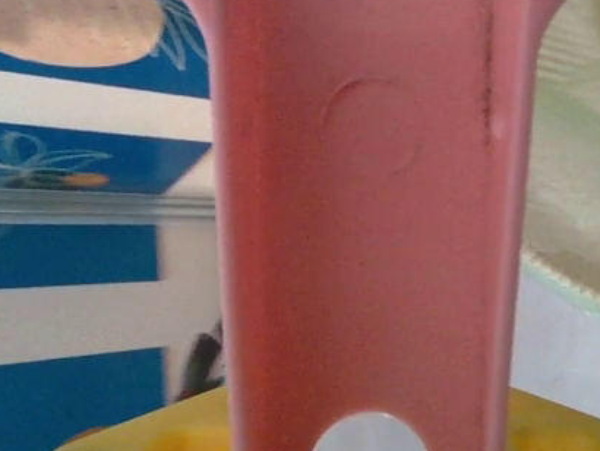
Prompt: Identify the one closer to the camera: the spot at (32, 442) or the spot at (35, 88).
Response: The spot at (35, 88).

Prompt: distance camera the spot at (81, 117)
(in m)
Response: 0.685 m.

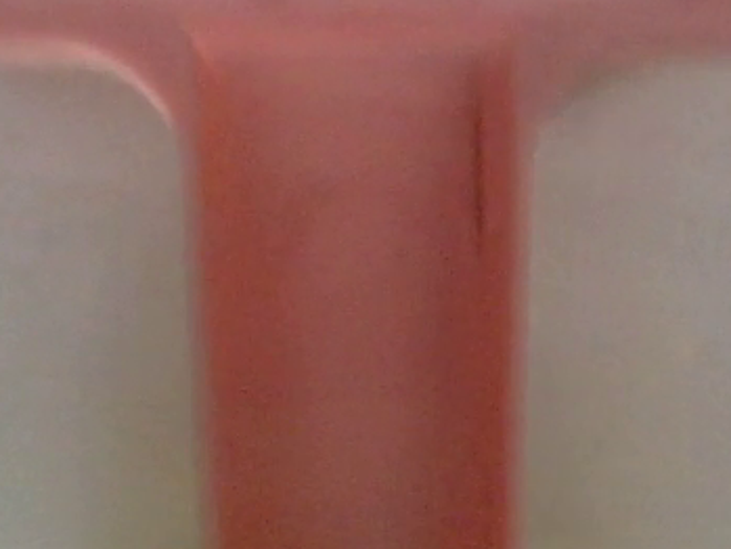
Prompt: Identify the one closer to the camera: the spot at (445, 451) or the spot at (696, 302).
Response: The spot at (445, 451).

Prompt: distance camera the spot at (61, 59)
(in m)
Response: 0.092 m.

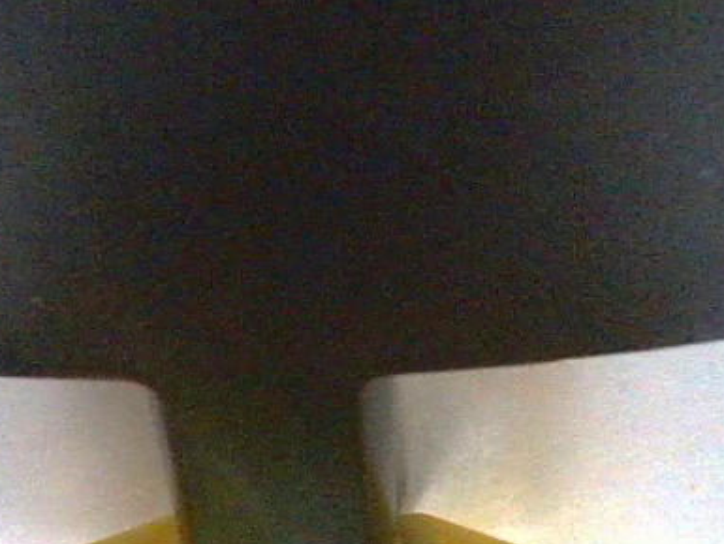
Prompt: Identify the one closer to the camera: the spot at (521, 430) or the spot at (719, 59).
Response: The spot at (719, 59).

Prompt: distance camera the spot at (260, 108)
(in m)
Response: 0.047 m.

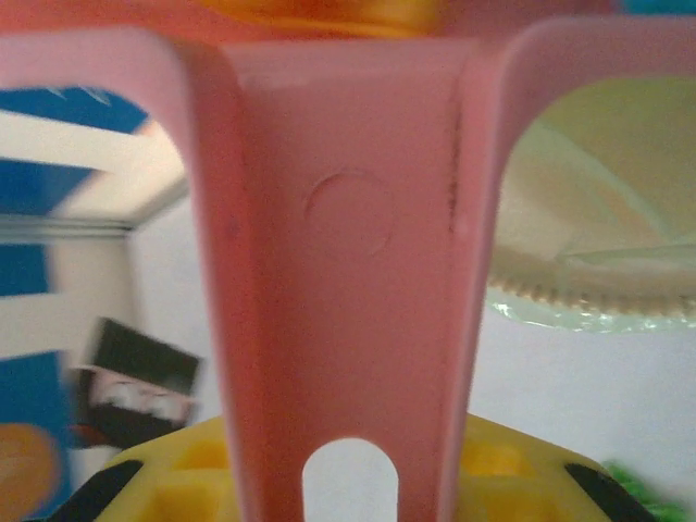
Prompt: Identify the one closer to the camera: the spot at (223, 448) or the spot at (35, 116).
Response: The spot at (223, 448).

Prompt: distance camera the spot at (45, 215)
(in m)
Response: 0.799 m.

